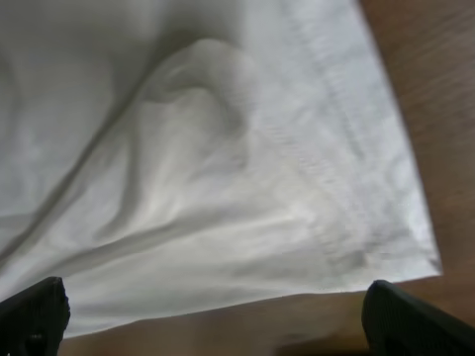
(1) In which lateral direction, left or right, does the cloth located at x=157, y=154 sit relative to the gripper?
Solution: left
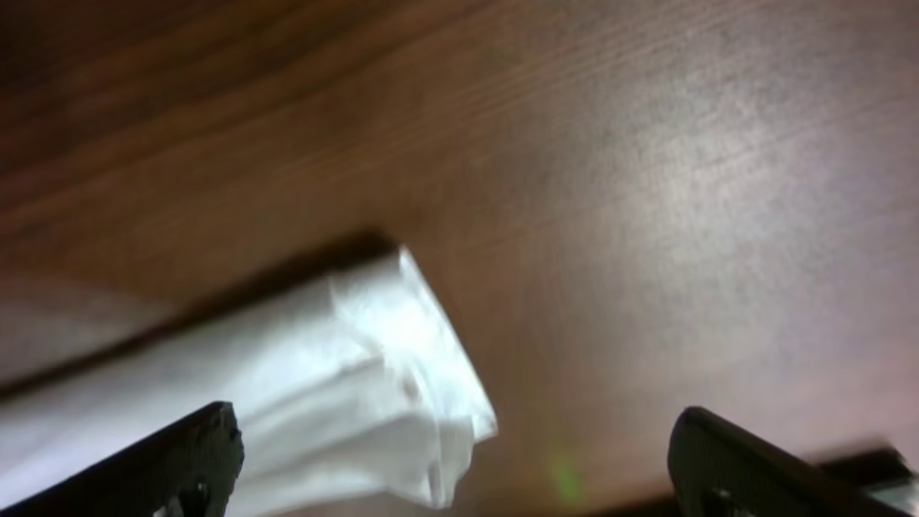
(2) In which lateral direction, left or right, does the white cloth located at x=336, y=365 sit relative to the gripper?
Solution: left
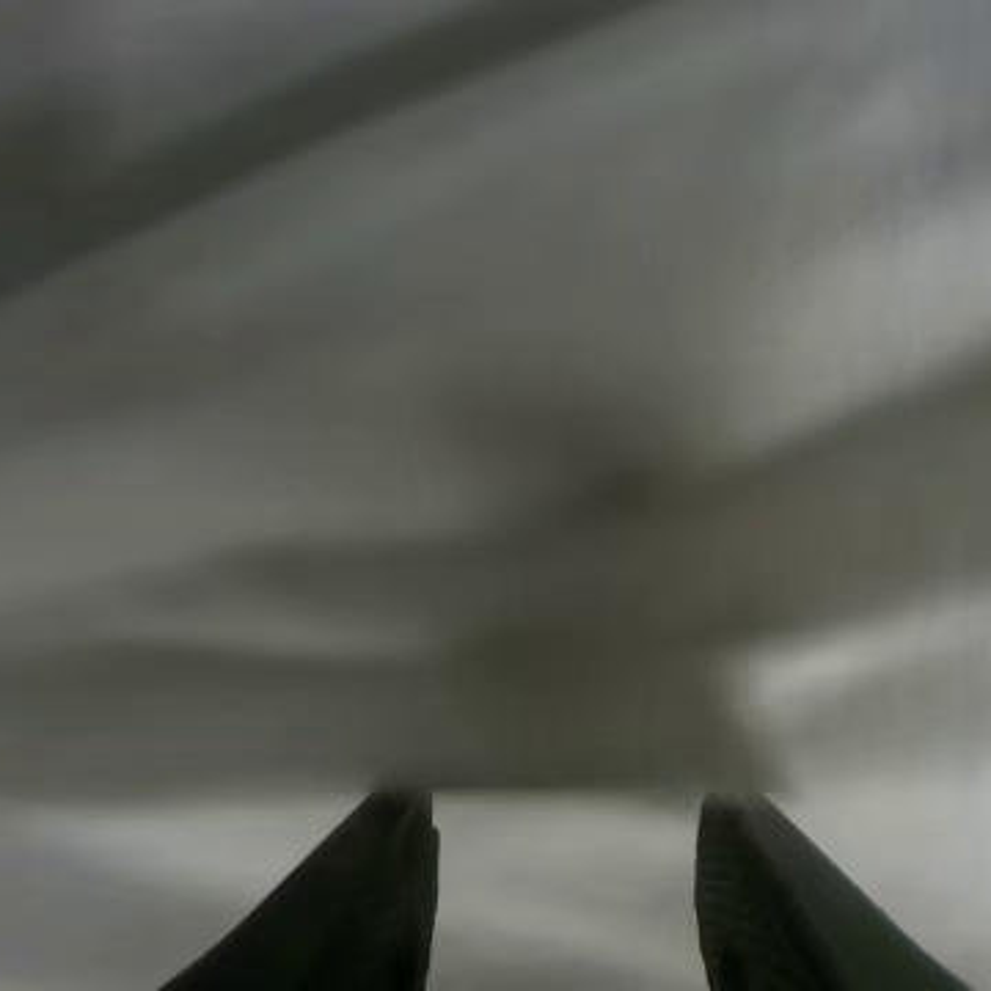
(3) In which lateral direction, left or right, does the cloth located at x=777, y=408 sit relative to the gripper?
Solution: right
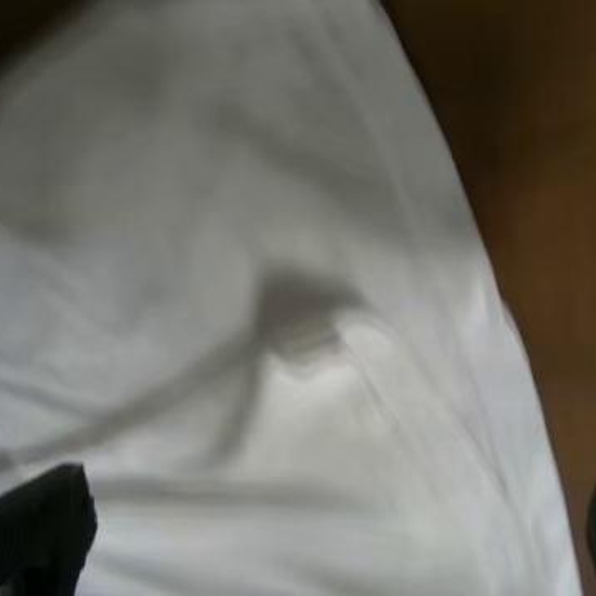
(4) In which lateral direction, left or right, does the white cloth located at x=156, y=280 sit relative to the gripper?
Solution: left
